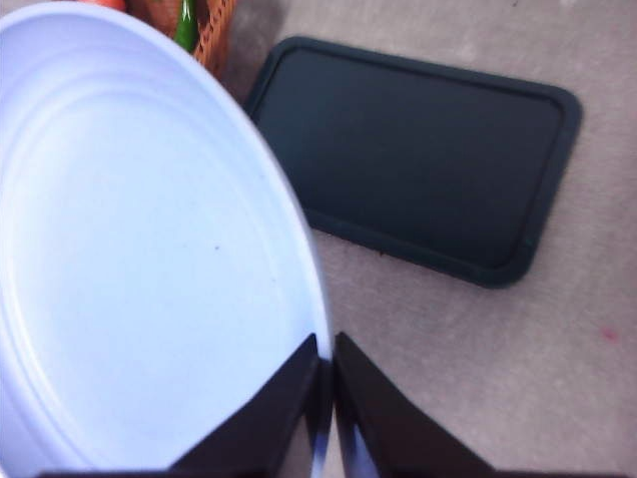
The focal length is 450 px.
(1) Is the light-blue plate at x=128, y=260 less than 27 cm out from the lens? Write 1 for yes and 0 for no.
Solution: 1
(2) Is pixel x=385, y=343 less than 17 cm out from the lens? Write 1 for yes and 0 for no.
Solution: 0
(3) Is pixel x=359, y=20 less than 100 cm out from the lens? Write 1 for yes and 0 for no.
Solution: 1
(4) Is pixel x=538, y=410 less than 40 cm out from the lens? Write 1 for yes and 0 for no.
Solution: 1
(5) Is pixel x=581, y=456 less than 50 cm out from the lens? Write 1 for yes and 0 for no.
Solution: 1
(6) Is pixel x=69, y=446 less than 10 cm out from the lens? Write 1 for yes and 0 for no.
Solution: 0
